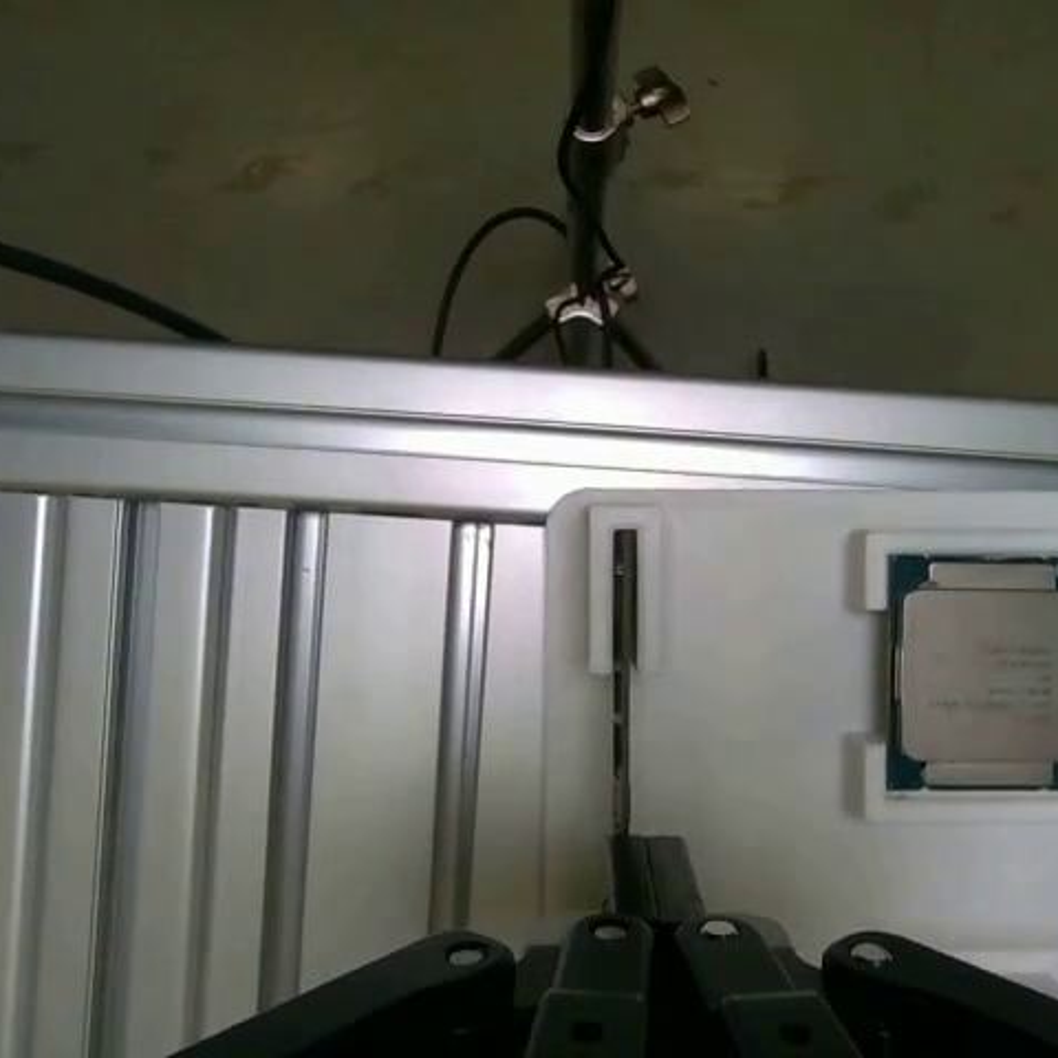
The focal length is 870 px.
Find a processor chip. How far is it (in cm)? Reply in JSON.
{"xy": [988, 715], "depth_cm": 18.9}
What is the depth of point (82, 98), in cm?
107.8
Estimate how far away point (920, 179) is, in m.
1.107
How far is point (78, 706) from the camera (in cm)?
20.6
